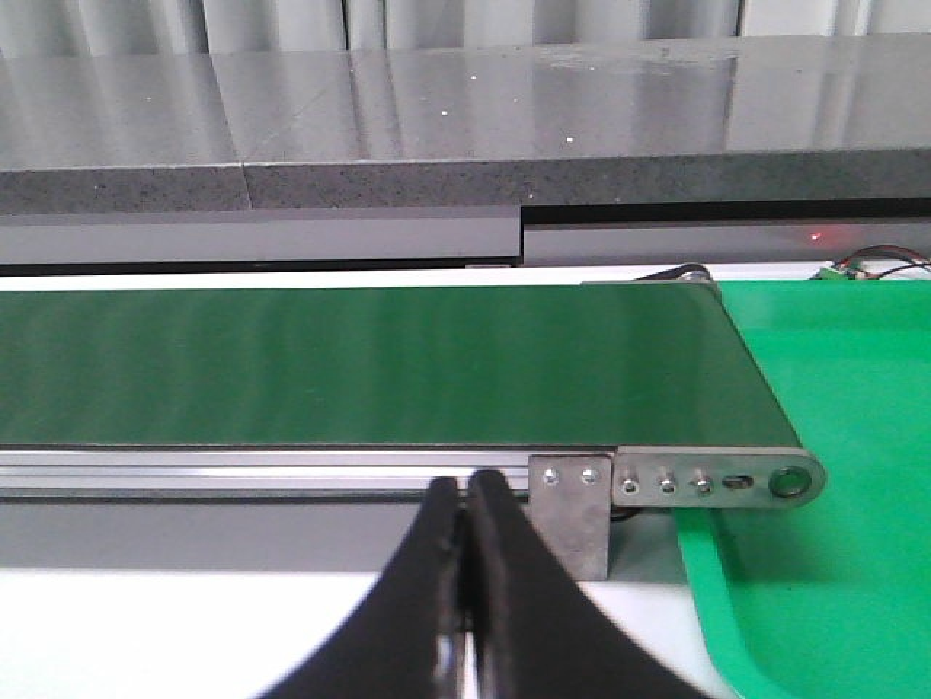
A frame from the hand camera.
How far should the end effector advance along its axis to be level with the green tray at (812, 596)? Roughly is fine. 15 centimetres.
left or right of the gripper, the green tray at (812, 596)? Right.
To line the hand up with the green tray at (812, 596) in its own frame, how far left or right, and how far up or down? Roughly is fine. Right: 14 centimetres, down: 14 centimetres.
